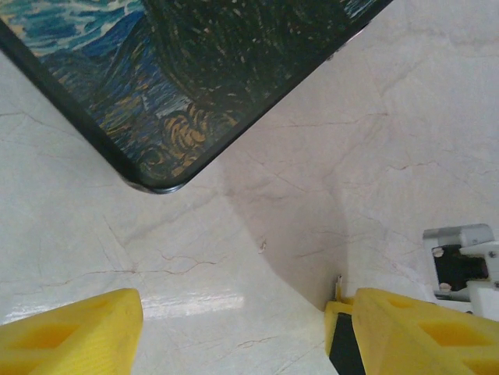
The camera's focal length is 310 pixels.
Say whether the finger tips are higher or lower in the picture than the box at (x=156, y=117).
In the picture, the finger tips appear lower than the box at (x=156, y=117).

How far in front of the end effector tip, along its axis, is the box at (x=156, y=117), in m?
0.032 m.

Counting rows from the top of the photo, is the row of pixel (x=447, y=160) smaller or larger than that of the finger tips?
The row number is smaller for pixel (x=447, y=160).

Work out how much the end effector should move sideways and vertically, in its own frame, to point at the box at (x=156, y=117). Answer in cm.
Shift 3.0 cm left and 4.9 cm up.

